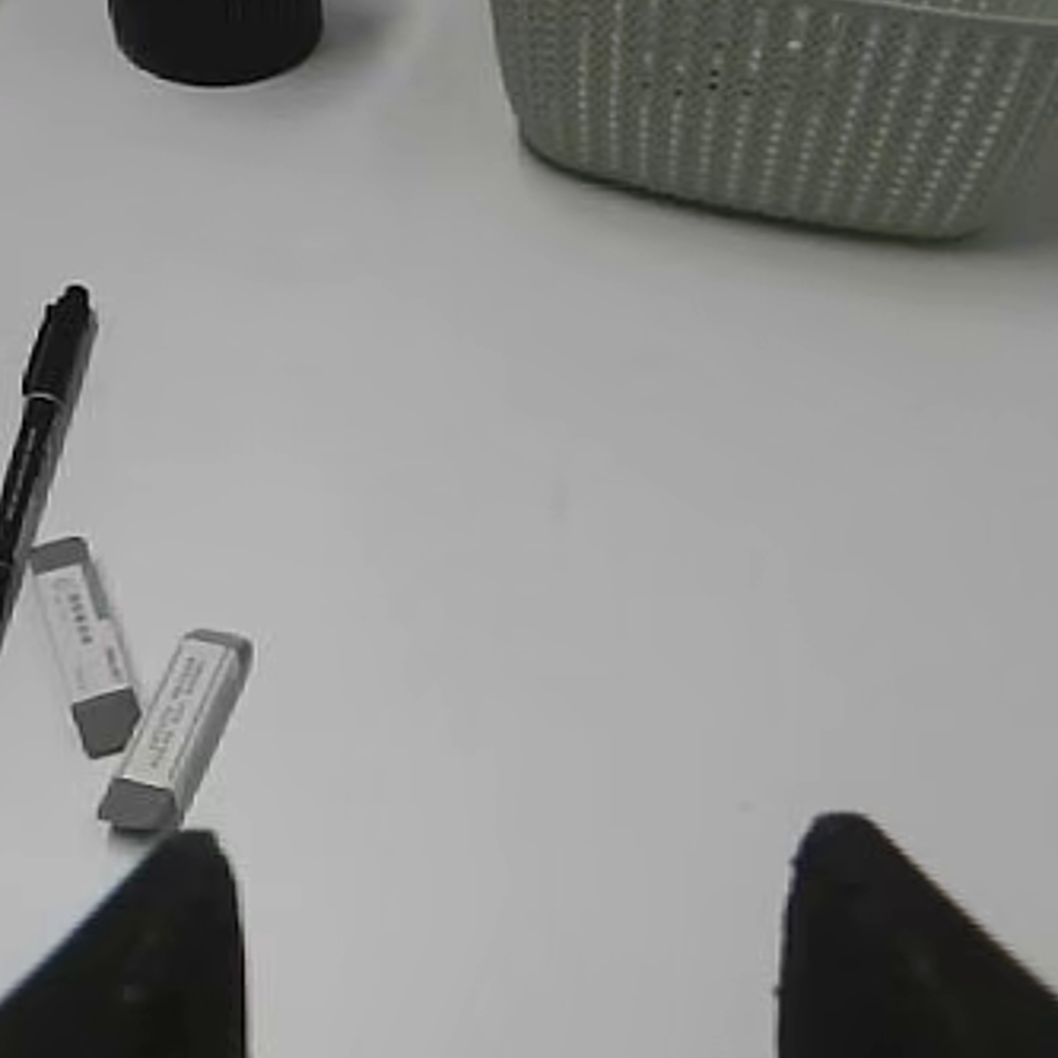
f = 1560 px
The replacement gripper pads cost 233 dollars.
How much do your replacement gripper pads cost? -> They cost 233 dollars.
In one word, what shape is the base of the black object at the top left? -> Round
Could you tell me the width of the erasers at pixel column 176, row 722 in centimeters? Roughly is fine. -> roughly 2cm
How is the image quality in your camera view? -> Slightly blurry, with muted colours
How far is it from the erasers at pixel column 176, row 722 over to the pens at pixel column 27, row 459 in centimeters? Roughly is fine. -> roughly 10cm
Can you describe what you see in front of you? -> A pale surface holds a dark pen, two small grey blocks with white printed sleeves, a grey-green woven-look basket and the bottom of a black round object, with two dark gripper tips at the lower edge.
